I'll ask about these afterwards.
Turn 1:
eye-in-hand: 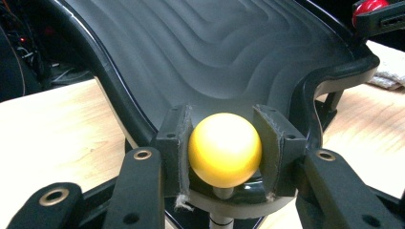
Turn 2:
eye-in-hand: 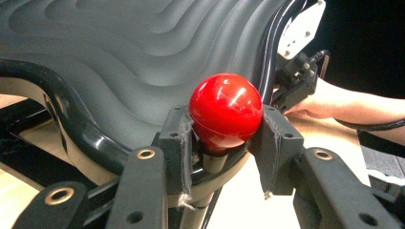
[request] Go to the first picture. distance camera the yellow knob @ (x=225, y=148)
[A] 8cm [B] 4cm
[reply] A
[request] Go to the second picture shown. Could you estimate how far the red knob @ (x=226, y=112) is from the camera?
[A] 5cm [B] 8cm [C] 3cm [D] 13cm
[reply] B
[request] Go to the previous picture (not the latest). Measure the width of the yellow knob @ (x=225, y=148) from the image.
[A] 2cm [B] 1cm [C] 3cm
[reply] C
